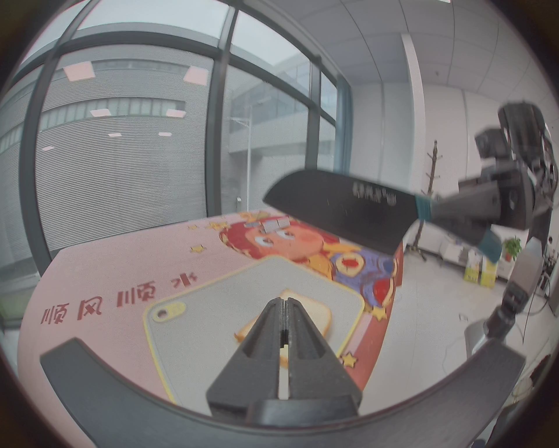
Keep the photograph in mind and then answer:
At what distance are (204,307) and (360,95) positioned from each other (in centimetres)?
359.4

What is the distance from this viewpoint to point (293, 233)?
0.45m

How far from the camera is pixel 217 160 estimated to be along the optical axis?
1.07 meters

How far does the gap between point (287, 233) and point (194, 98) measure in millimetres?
1301

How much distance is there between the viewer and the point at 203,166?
44.24 inches

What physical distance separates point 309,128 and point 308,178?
2.21 m

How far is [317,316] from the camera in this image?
6.29 inches

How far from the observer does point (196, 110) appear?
0.93 metres

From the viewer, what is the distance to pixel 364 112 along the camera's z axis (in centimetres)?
218.5

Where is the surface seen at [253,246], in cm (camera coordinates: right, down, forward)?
(-6.1, 5.5, 35.4)

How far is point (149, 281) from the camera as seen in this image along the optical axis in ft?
0.63

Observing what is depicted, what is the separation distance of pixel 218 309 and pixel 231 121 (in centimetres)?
142.6

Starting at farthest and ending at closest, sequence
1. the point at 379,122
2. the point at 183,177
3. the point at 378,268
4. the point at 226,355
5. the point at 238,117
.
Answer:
1. the point at 379,122
2. the point at 238,117
3. the point at 183,177
4. the point at 378,268
5. the point at 226,355

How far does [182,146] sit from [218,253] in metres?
1.09

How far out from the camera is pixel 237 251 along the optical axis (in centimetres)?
32.6

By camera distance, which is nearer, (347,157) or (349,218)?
(349,218)

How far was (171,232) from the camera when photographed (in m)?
0.38

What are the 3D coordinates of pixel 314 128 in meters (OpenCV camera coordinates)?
(0.504, -1.349, 1.911)

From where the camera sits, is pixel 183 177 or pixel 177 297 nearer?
pixel 177 297

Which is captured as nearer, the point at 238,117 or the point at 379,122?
the point at 238,117

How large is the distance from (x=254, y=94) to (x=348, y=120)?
6.354 feet

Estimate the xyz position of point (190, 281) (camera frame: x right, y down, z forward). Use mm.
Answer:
(-144, 94, 215)

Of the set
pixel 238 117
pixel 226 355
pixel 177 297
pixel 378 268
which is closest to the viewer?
pixel 226 355
